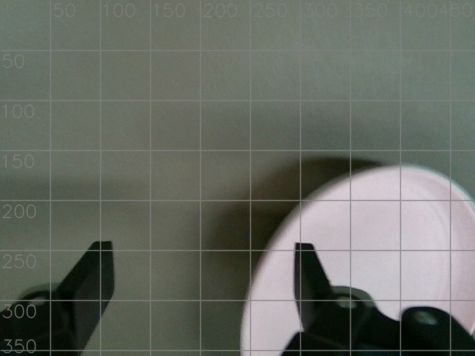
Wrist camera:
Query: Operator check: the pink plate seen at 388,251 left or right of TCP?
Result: Right.
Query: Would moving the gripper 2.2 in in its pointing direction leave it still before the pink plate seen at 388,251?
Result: Yes.
